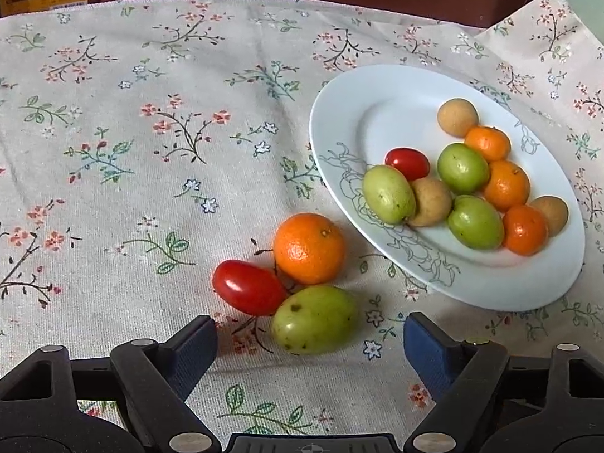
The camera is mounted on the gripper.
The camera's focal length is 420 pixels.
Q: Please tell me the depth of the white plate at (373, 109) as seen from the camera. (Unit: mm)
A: Close to 273 millimetres.
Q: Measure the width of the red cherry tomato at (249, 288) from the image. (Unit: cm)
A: Something like 2.0 centimetres.
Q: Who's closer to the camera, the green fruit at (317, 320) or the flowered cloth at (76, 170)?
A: That's the green fruit.
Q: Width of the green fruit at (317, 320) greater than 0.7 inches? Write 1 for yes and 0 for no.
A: 1
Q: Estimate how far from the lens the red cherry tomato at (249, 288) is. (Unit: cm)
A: It's roughly 16.6 centimetres from the lens.
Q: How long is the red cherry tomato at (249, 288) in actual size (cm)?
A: 3.1 centimetres end to end.
